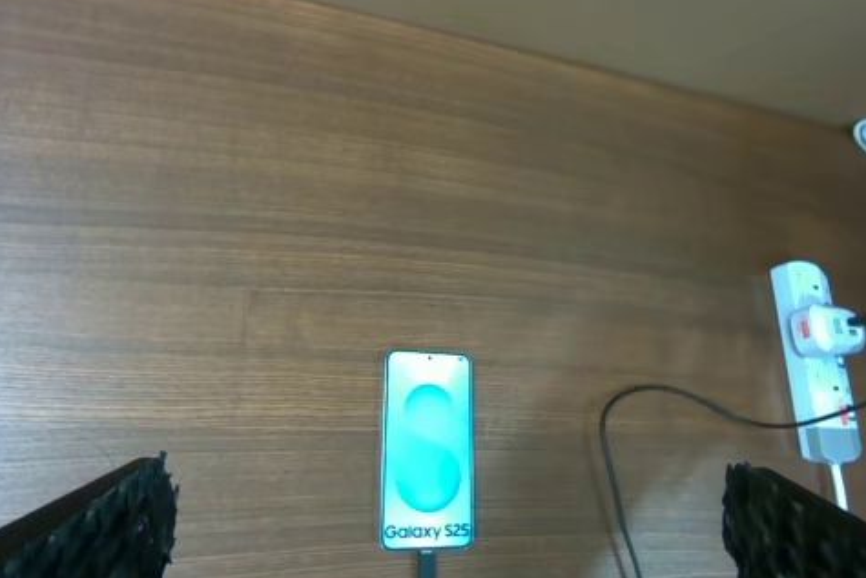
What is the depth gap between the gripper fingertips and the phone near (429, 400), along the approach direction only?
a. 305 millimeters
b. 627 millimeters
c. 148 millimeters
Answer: a
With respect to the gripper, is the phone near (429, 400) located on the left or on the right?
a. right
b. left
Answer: b
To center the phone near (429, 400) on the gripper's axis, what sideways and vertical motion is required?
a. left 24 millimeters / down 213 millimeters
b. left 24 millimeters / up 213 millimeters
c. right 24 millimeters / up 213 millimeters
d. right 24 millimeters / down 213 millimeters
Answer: a
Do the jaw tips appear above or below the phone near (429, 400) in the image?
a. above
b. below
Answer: b
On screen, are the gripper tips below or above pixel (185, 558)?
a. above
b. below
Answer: a
